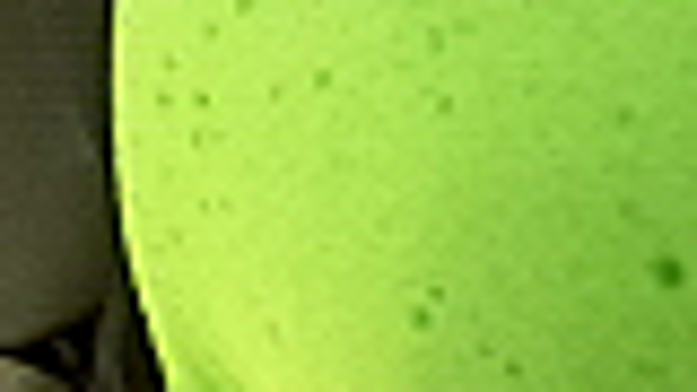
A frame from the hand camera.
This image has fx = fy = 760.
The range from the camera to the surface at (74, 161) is 32.9 centimeters.
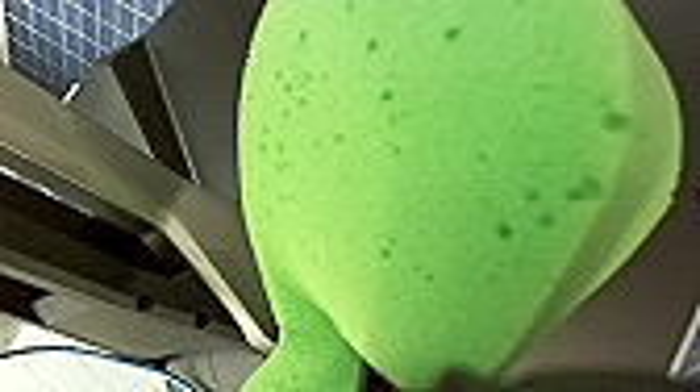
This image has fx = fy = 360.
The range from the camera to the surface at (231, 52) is 33.0 centimeters.
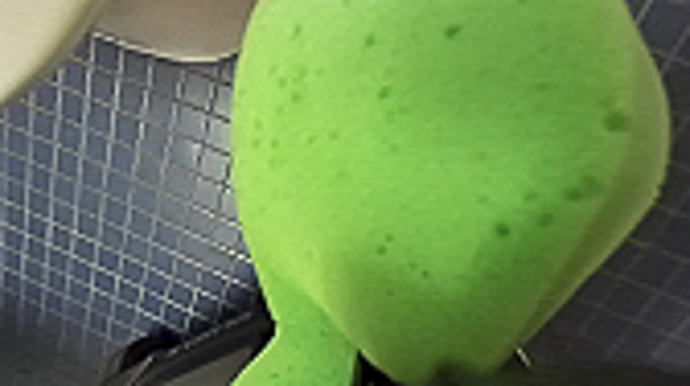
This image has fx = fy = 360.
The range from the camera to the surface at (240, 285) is 63.2 centimeters.
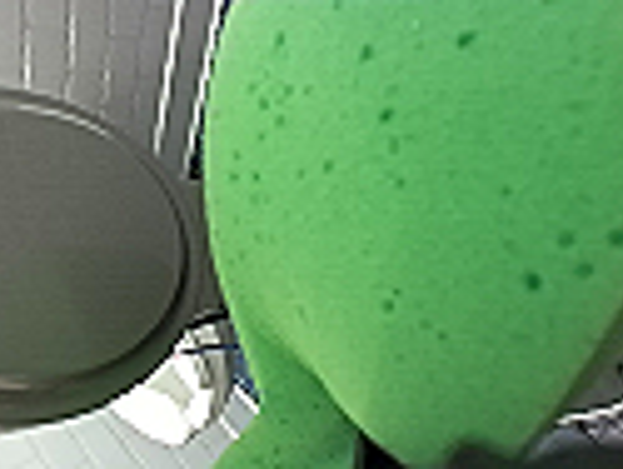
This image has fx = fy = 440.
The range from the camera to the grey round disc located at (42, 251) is 16.4 centimeters.
